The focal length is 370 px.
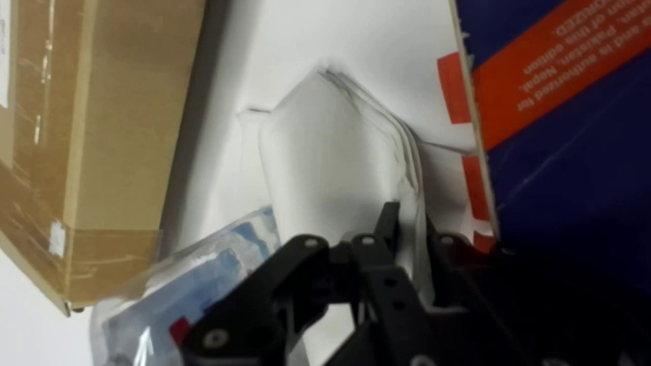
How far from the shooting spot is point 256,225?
0.621 feet

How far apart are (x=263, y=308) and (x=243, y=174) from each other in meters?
0.13

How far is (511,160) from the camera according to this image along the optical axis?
12.2 centimetres

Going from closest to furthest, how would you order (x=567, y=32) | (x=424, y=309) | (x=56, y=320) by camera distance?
(x=424, y=309)
(x=567, y=32)
(x=56, y=320)

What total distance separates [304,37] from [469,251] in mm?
125

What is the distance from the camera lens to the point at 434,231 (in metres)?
0.14

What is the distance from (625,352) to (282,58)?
173 mm

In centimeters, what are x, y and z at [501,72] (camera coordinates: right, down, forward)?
(5.4, -3.5, 11.7)

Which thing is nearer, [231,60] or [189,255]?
[189,255]

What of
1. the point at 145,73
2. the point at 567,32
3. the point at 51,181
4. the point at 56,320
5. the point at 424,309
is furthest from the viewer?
the point at 56,320

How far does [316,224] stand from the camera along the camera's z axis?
0.16 m

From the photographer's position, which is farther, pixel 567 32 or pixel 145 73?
pixel 145 73

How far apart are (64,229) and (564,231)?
226mm

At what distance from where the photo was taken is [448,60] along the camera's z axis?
0.14m

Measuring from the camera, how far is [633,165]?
0.11 metres

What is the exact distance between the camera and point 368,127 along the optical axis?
16.6 cm

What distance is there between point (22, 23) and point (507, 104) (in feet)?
0.70

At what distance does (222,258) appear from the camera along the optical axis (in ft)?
0.53

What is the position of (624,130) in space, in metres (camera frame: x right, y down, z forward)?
(0.087, -0.016, 0.109)

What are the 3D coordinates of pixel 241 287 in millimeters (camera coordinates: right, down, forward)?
(-24, 29, 103)

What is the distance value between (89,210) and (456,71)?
7.26 inches

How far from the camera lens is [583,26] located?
10.6 centimetres

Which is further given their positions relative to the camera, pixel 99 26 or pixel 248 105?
pixel 248 105
